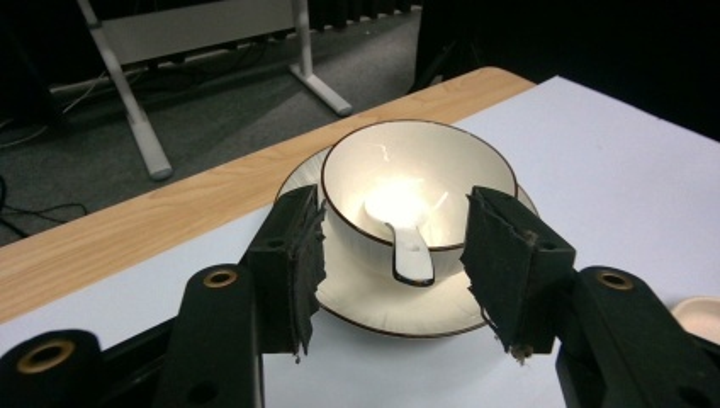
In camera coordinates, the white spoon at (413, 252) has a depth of one hundred fifty-eight millimetres.
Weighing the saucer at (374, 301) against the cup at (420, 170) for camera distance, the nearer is the saucer.
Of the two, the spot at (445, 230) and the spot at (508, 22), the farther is the spot at (508, 22).
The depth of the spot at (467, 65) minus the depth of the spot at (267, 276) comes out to one thousand two hundred forty-nine millimetres.
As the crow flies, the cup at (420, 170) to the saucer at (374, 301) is one hundred millimetres.
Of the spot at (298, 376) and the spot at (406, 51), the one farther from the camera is the spot at (406, 51).
